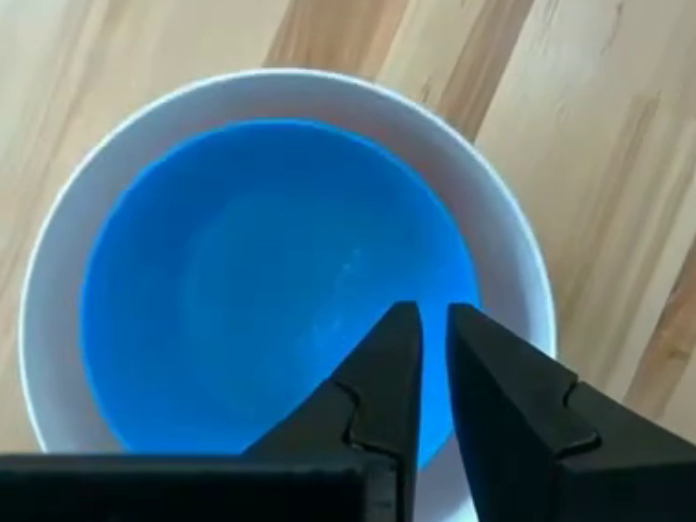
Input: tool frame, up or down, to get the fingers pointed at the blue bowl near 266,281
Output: down
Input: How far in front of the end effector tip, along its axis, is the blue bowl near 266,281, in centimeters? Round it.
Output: 10 cm
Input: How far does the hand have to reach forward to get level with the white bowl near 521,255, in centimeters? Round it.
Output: 7 cm
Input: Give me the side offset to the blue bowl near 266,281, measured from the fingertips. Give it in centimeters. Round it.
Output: left by 5 cm
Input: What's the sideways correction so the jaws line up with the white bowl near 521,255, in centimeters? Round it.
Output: right by 3 cm
